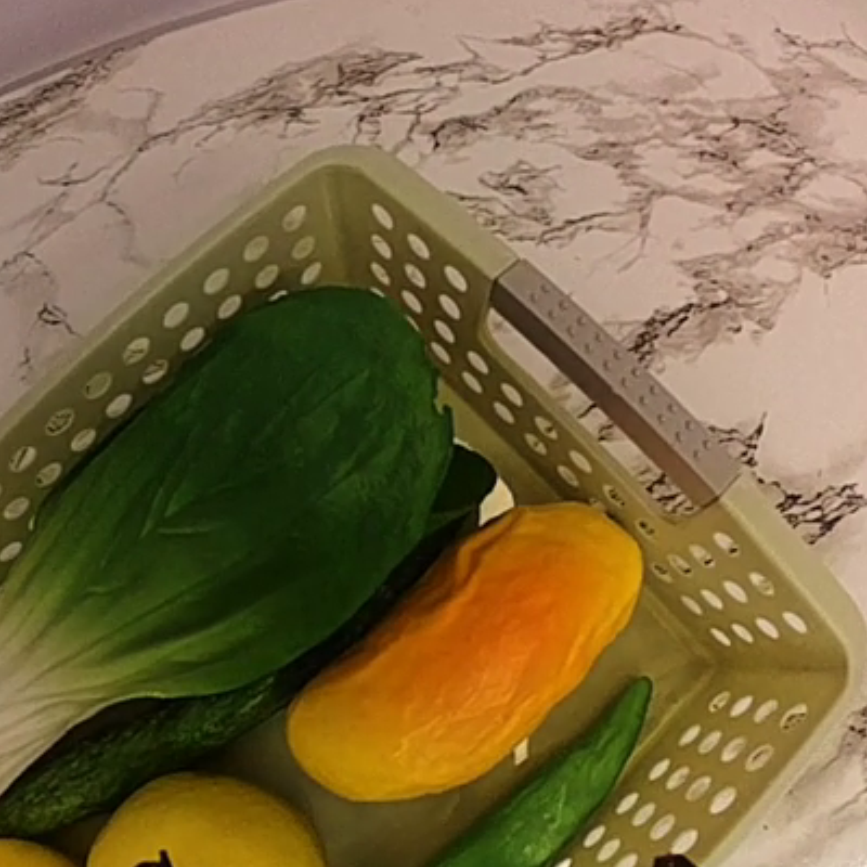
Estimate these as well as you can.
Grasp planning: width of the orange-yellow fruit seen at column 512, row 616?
Roughly 0.05 m.
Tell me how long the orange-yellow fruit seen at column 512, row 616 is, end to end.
Roughly 0.11 m.
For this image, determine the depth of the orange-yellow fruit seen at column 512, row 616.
Roughly 0.19 m.
